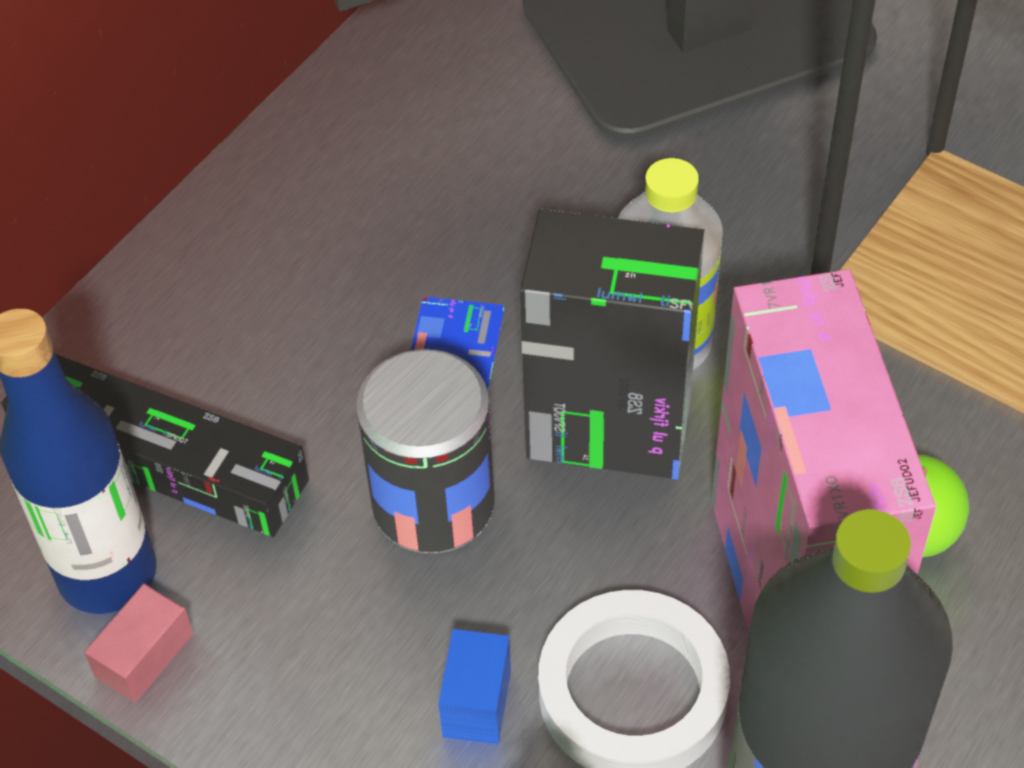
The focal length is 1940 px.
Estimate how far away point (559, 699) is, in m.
1.066
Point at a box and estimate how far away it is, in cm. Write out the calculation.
Position in the image: (197, 452)
Opposite edges: (154, 490), (187, 403)
Apparent size = sqrt((187 - 154)**2 + (490 - 403)**2) = 93 px
Physical size ~ 5.6 cm
Depth = focal length * physical size / apparent size = 1940 * 5.6 / 93 = 116.8 cm
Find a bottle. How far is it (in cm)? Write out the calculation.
Position in the image: (69, 474)
Opposite edges: (12, 481), (115, 438)
Apparent size = sqrt((115 - 12)**2 + (481 - 438)**2) = 112 px
Physical size ~ 5.8 cm
Depth = focal length * physical size / apparent size = 1940 * 5.8 / 112 = 100.5 cm
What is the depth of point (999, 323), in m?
1.234
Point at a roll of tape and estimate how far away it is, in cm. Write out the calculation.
Position in the image: (642, 621)
Opposite edges: (539, 679), (729, 679)
Apparent size = 729 - 539 = 190 px
Physical size ~ 10.5 cm
Depth = focal length * physical size / apparent size = 1940 * 10.5 / 190 = 107.2 cm
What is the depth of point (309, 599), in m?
1.135
